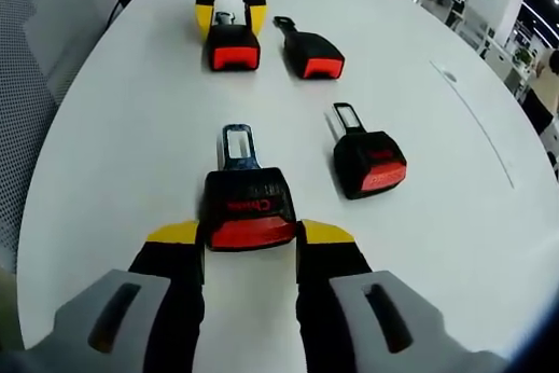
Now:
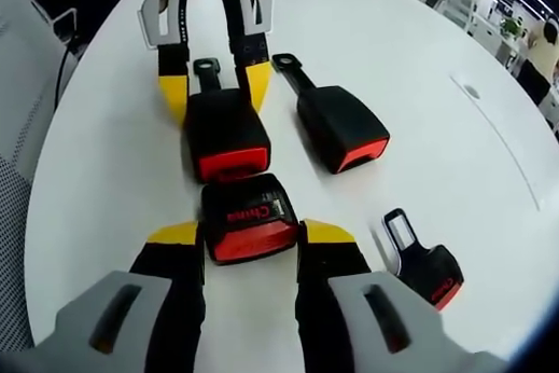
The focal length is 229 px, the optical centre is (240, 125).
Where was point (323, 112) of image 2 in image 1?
[300, 42]
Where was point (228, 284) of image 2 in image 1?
[217, 122]
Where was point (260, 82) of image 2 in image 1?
[258, 17]
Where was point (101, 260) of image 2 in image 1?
[129, 105]
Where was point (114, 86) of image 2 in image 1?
[156, 21]
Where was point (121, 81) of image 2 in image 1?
[161, 19]
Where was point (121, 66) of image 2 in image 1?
[161, 11]
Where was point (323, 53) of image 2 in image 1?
[316, 23]
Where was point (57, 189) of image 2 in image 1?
[103, 70]
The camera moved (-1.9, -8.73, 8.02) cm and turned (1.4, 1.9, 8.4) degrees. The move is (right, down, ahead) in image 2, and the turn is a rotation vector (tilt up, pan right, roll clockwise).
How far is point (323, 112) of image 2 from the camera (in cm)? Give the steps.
Match in image 1: (300, 42)
Lens distortion: too large to triangulate
Depth by eye: about 16.4 cm
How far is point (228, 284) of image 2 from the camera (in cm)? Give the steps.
Match in image 1: (217, 122)
Lens distortion: too large to triangulate
Depth by eye: about 11.0 cm
